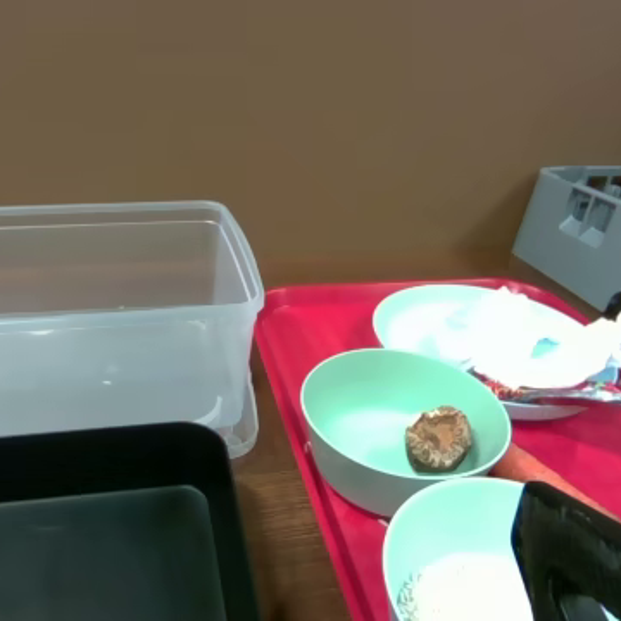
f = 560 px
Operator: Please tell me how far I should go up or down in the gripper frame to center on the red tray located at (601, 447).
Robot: 0.171 m down
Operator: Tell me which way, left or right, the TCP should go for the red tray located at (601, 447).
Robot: Right
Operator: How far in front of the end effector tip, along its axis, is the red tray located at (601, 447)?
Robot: Roughly 0.221 m
